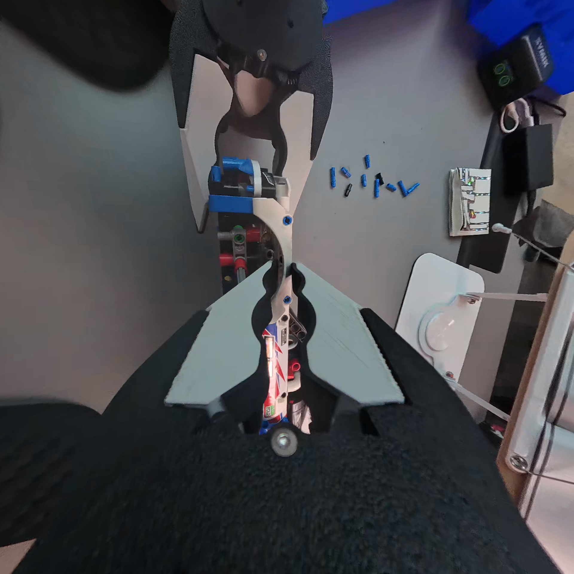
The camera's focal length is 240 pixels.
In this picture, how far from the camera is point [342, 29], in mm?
Approx. 295 millimeters.
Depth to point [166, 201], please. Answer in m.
Approx. 0.251 meters.
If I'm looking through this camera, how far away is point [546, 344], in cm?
Approx. 22.5 centimeters.
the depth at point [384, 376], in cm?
Approx. 7.0 centimeters.
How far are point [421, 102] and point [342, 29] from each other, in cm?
Approx. 14.4 centimeters.
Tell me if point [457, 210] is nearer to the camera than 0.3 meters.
No.
